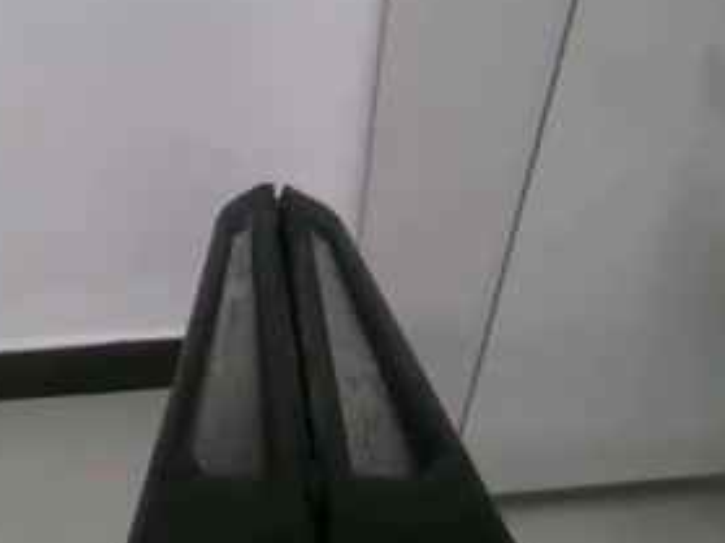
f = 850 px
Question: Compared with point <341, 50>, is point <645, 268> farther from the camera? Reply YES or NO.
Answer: NO

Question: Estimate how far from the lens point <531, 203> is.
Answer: 44.0 cm

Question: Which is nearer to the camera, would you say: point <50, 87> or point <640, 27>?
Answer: Point <640, 27>

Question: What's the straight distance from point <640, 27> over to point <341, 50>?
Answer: 25.5 cm

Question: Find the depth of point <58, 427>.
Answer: 69.8 cm

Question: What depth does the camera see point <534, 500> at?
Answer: 72.3 cm

